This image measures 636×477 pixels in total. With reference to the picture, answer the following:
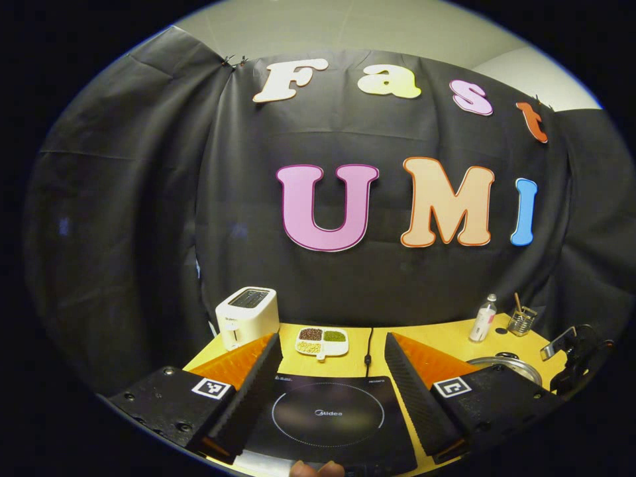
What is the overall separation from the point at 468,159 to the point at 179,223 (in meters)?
1.018

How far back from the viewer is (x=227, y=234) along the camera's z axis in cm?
70.3

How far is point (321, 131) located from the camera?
23.41 inches

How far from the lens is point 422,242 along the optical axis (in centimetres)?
58.9

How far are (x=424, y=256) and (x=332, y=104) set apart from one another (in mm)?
643

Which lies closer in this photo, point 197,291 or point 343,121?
point 343,121

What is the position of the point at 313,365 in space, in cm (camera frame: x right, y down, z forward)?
(-1.9, 37.5, 46.1)

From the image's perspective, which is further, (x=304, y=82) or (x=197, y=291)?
(x=197, y=291)

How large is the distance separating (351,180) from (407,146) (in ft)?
0.725

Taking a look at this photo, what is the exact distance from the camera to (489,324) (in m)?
0.436

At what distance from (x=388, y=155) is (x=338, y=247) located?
357 mm

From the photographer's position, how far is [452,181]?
1.783 feet

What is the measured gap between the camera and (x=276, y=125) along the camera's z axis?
61.7 centimetres

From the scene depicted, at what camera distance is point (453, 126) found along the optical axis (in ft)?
1.669

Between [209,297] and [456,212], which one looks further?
[209,297]

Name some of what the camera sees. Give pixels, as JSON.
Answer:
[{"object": "induction cooktop", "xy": [332, 417]}]

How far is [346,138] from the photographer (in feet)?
1.920

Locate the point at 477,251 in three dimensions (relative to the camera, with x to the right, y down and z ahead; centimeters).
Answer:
(53.2, 4.7, 56.0)
